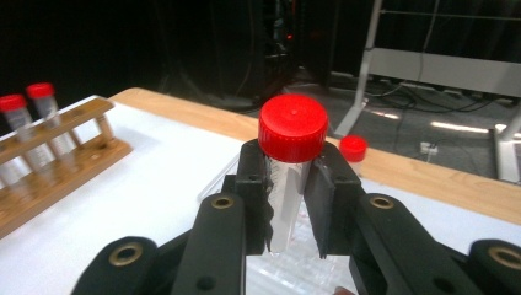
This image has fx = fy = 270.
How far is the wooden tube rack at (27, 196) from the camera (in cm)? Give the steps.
Actual size ~ 8.4 cm
Edges: (34, 137), (70, 192)
Apparent size = sqrt((70 - 34)**2 + (192 - 137)**2) = 66 px
Distance = focal length * actual size / apparent size = 270 * 8.4 / 66 = 34.4 cm
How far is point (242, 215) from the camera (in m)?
0.06
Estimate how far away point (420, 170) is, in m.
0.38
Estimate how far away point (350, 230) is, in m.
0.07
